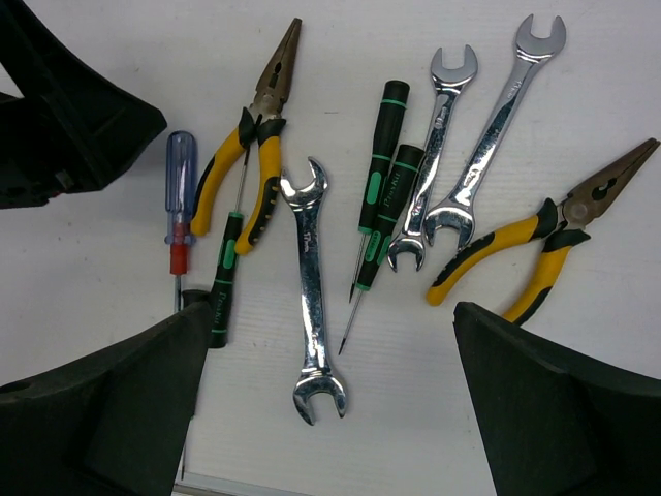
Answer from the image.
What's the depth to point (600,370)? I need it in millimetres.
about 83 mm
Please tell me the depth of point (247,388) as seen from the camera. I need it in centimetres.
about 29.5 cm
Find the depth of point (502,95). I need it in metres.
about 0.253 m
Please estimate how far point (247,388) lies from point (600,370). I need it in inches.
about 10.0 in
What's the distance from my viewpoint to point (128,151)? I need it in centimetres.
about 23.6 cm
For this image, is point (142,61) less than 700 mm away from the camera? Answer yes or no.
yes
